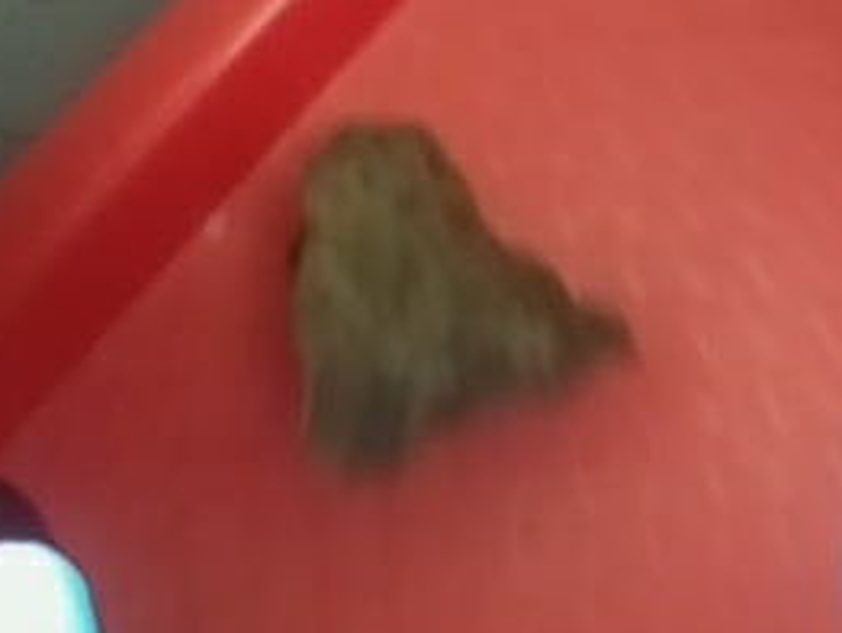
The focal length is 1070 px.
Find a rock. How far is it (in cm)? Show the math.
Location: (412, 300)
Edge pixels: (350, 122), (480, 409)
Size in the image = sqrt((480 - 350)^2 + (409 - 122)^2) = 315 px
True size ≈ 3.3 cm
Distance from the camera = focal length * true size / size in the image = 1070 * 3.3 / 315 = 11.2 cm
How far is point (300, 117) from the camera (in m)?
0.13
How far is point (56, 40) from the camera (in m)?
0.16
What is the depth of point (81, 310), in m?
0.12
